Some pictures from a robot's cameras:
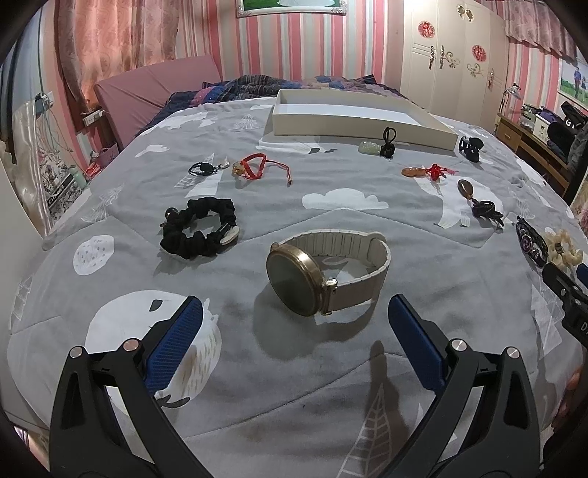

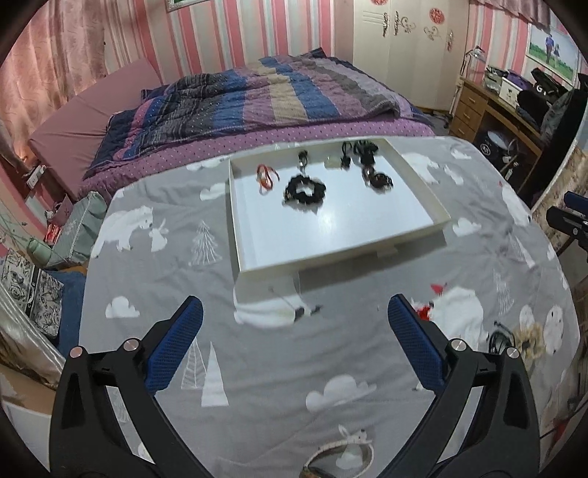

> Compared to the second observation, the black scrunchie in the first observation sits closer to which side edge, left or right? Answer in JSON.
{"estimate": "left"}
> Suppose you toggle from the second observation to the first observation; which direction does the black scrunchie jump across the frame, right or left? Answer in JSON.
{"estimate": "left"}
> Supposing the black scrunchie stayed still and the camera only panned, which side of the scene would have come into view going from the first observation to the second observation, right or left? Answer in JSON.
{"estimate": "left"}
